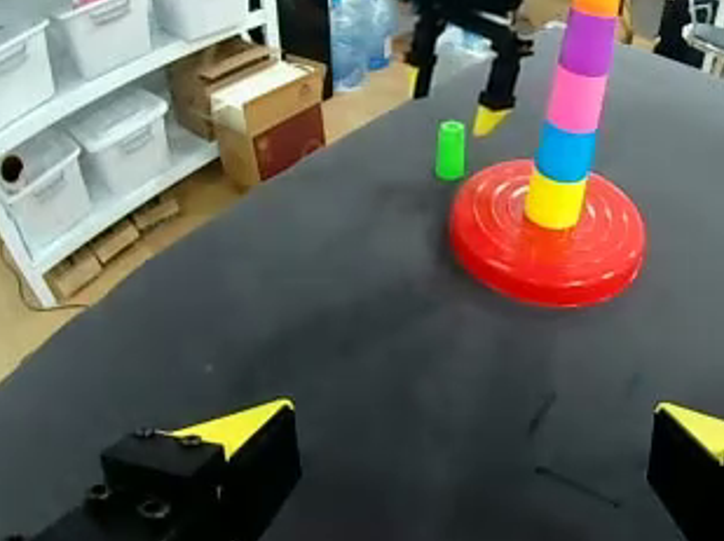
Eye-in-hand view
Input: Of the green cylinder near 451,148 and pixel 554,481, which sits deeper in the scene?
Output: That would be the green cylinder near 451,148.
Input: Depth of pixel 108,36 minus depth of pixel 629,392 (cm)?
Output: The gap is 101.8 cm.
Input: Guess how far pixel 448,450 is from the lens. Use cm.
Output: 28.6 cm, roughly.
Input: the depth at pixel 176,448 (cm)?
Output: Roughly 8.4 cm.
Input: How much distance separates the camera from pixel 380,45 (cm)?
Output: About 252.2 cm.
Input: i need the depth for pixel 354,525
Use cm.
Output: About 25.8 cm from the camera.
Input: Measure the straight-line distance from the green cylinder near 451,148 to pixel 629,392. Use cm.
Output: Straight line: 28.8 cm.
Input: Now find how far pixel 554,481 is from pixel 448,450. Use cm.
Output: 6.6 cm
